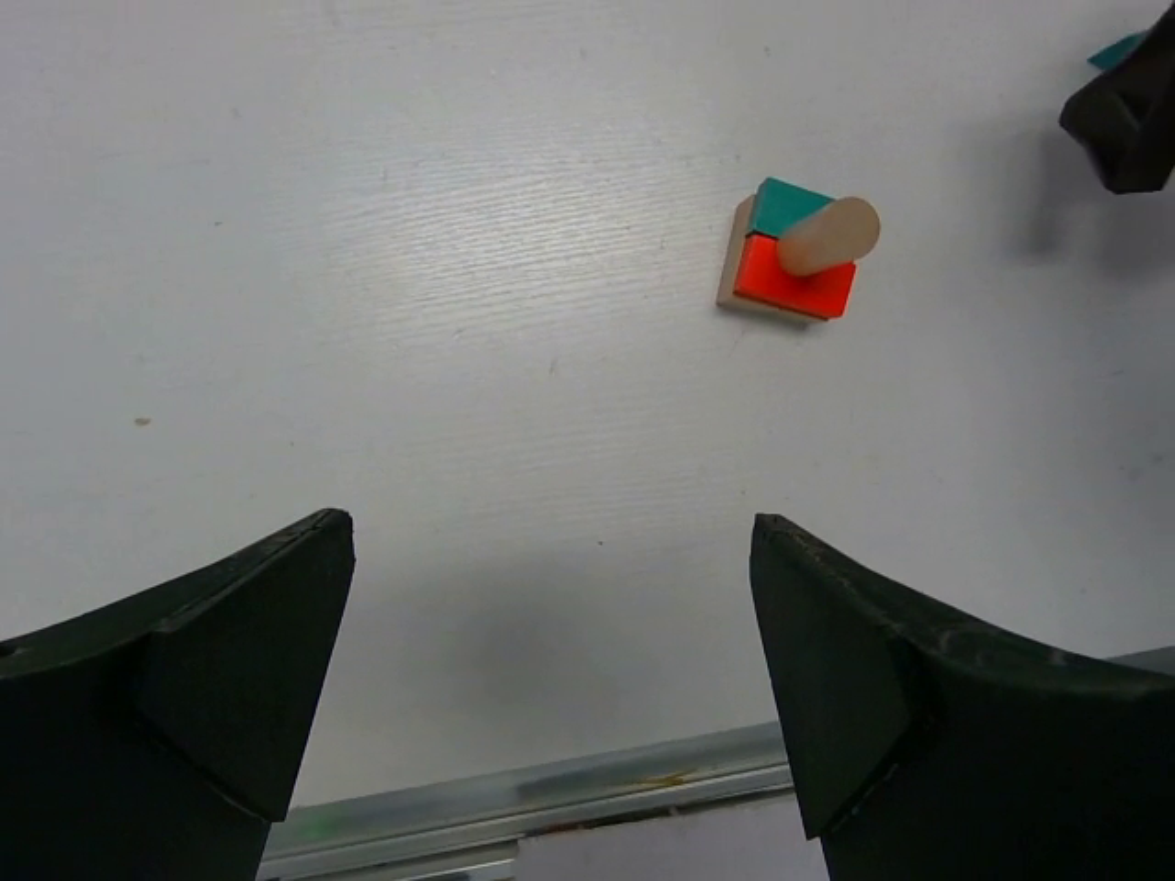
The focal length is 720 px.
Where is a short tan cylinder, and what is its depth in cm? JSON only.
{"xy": [841, 230], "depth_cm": 27.6}
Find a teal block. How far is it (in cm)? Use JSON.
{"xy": [781, 202], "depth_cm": 32.1}
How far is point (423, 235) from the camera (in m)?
0.35
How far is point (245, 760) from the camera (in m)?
0.10
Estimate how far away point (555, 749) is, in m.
0.38
